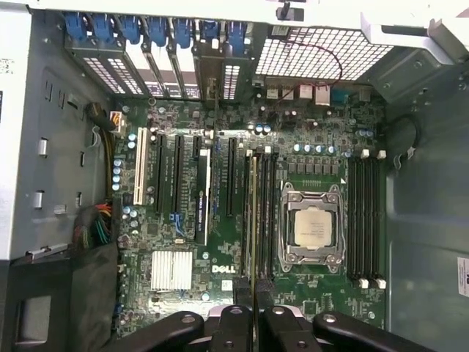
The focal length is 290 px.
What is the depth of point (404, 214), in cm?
31.8
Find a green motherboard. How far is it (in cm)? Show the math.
Position in the image: (266, 147)
Edges: (117, 217), (348, 215)
Size in the image = √((348 - 117)² + (217 - 215)²) = 231 px
Real size ≈ 26.6 cm
Depth = focal length × real size / size in the image = 290 × 26.6 / 231 = 33.4 cm
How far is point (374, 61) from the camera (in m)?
0.270
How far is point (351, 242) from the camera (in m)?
0.338
